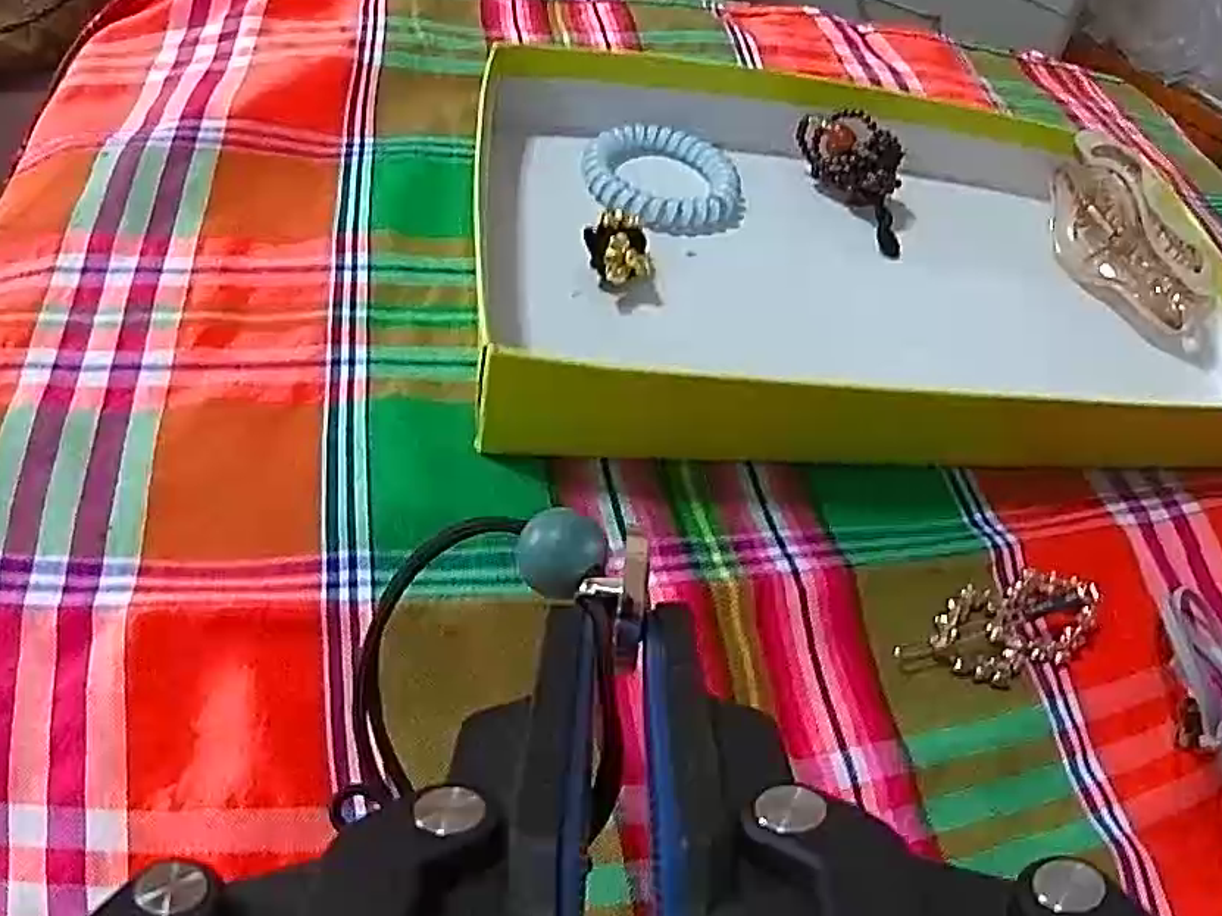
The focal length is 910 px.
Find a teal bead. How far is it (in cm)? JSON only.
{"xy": [562, 547], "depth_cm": 13.2}
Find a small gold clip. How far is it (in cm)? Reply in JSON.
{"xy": [618, 256], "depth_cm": 24.9}
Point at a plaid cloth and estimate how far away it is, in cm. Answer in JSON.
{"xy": [140, 503], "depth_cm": 18.4}
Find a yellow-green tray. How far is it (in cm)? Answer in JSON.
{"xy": [860, 424], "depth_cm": 21.7}
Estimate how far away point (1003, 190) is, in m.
0.346
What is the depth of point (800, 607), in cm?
19.9
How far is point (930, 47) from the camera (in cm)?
42.7
